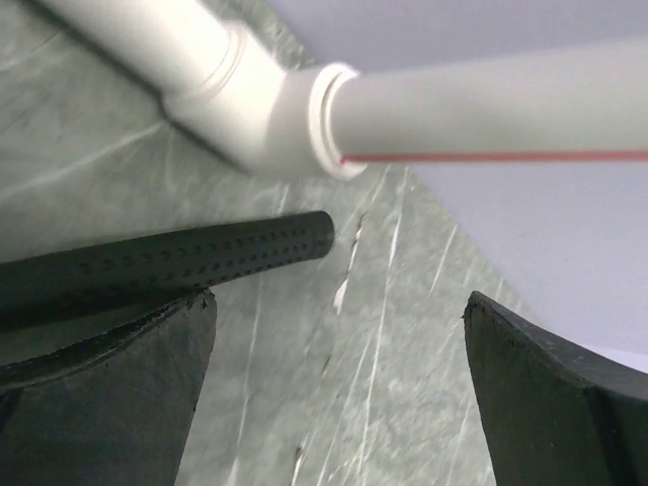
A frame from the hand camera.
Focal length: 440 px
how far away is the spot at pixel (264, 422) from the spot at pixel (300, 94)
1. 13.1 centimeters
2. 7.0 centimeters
1

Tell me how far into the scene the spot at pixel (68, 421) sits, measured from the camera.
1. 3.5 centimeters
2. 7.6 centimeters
2

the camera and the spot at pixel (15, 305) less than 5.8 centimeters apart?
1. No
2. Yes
1

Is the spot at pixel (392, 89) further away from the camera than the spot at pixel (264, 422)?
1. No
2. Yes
1

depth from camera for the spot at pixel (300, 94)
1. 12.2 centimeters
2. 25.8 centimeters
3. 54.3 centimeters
1

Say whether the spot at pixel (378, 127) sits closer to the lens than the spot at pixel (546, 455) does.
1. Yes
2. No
2

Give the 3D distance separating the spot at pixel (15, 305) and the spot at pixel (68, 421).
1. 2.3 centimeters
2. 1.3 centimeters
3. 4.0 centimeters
3

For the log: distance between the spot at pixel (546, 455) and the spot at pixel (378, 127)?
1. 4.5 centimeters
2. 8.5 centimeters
2

